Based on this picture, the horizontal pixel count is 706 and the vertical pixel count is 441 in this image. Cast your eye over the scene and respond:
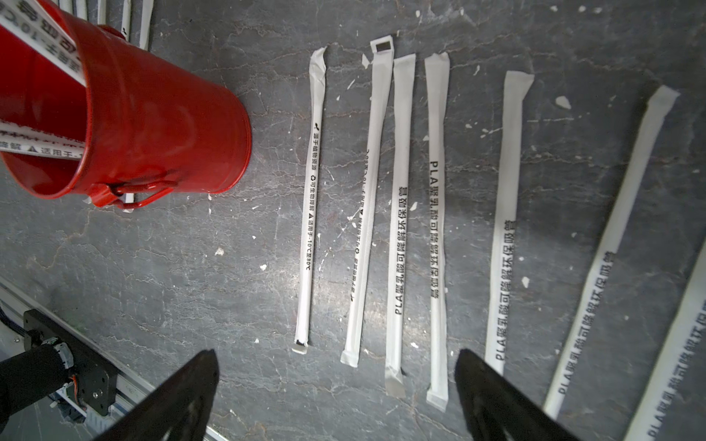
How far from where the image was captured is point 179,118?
0.156m

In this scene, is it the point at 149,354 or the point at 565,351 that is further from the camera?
the point at 149,354

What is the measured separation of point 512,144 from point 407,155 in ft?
0.210

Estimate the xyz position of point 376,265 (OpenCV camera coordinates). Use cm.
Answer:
(2.9, 3.3, 19.5)

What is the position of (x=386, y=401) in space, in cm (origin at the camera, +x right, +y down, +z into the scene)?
(3.9, 14.1, 20.6)

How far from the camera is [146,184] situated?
0.491 ft

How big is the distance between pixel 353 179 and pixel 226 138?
104 millimetres

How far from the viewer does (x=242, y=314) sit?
24.5cm

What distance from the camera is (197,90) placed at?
0.174 metres

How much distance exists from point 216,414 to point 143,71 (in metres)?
0.312

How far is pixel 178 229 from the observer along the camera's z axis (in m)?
0.260

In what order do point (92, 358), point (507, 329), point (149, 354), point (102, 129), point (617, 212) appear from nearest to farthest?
point (102, 129) < point (617, 212) < point (507, 329) < point (149, 354) < point (92, 358)

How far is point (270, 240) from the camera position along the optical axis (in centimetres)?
22.4

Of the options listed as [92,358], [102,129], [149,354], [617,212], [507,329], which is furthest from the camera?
[92,358]

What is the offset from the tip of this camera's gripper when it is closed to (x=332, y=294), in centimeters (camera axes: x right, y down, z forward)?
(-0.7, 0.8, 11.5)

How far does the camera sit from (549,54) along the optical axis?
0.146m

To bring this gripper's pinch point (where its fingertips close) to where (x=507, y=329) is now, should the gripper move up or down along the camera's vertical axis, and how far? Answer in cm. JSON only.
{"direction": "down", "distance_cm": 2.0}

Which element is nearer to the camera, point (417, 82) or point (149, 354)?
point (417, 82)

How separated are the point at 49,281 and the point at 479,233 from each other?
1.816 ft

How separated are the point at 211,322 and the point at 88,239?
0.208 meters

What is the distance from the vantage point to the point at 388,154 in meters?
0.182

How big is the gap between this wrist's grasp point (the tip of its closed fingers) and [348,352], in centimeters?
12.5

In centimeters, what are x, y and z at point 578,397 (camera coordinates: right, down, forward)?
(15.6, 10.7, 16.1)

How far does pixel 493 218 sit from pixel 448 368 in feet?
0.360

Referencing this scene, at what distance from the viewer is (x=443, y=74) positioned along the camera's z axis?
163 millimetres

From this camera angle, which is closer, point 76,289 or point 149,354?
point 149,354

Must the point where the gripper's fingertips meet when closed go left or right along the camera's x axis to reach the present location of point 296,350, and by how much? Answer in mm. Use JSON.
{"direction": "left", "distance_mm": 40}
